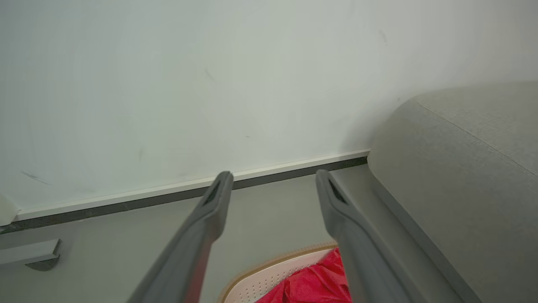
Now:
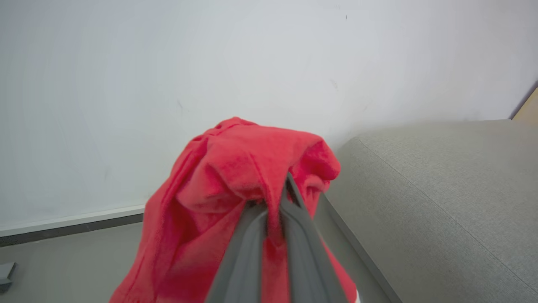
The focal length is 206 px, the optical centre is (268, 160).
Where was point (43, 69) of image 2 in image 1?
[66, 38]
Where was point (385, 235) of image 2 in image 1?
[454, 213]
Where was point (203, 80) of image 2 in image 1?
[231, 40]
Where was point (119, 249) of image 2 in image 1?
[156, 227]
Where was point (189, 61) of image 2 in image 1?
[215, 17]
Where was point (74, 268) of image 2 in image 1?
[115, 245]
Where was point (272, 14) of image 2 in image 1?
out of view
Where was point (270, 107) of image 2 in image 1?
[306, 69]
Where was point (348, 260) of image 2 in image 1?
[400, 243]
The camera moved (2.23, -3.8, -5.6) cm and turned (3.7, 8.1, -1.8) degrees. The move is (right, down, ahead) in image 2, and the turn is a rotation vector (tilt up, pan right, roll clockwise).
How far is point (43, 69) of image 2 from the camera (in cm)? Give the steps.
Match in image 1: (66, 38)
Lens distortion: too large to triangulate
Estimated depth ≈ 36.0 cm
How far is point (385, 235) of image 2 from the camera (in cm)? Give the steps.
Match in image 1: (454, 213)
Lens distortion: too large to triangulate
Estimated depth ≈ 47.6 cm
